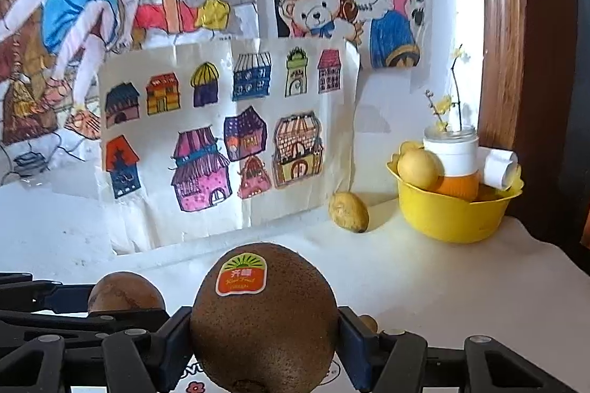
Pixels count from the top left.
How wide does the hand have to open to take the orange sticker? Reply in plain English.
Edge to edge, the orange sticker spans 0.6 in.
